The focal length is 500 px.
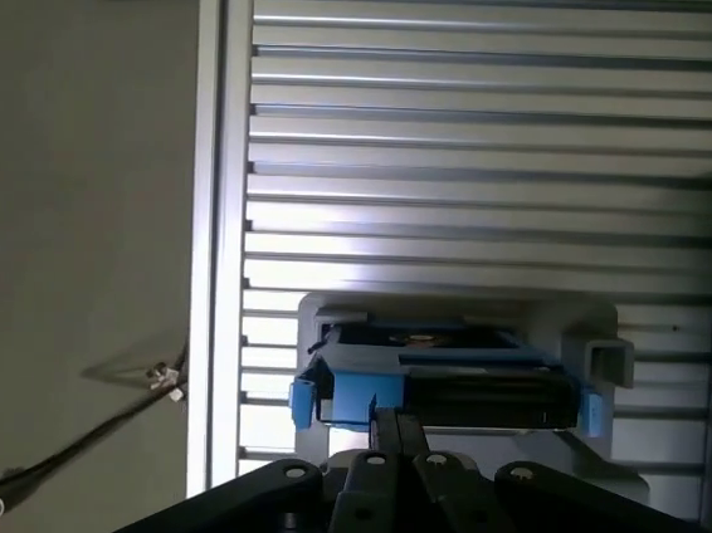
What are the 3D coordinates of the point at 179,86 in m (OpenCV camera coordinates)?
(-0.399, -0.408, 1.129)

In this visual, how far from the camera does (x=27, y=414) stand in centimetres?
115.2

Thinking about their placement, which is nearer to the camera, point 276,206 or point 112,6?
point 276,206

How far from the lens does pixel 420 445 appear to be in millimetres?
121

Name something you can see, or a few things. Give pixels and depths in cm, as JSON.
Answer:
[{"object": "table", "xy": [481, 240], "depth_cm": 33.8}, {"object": "disk", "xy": [481, 396], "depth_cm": 18.7}]

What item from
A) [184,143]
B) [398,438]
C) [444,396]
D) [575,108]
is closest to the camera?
[398,438]

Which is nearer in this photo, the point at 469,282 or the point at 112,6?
the point at 469,282

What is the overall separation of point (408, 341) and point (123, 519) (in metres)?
1.191

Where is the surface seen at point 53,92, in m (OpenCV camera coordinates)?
(-0.702, -0.404, 1.153)

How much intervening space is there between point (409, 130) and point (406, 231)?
0.069 meters

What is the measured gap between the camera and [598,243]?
1.104 ft

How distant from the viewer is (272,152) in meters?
0.342

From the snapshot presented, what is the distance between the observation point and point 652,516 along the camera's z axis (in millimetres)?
83

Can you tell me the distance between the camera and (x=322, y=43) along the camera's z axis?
1.118 feet

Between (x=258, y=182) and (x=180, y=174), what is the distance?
86.6cm

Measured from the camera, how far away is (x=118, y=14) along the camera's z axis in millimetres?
1139

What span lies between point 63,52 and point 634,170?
1.265 m

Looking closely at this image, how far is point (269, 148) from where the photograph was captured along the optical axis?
0.342 meters
